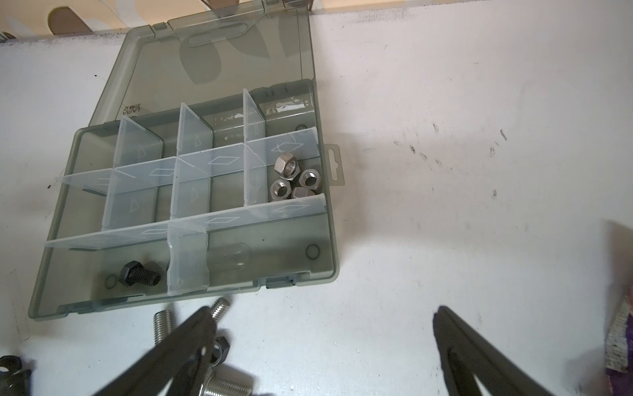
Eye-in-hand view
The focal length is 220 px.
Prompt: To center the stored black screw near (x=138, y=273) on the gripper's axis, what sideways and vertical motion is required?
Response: 203 mm left; 93 mm down

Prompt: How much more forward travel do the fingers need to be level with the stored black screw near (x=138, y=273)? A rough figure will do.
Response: 120 mm

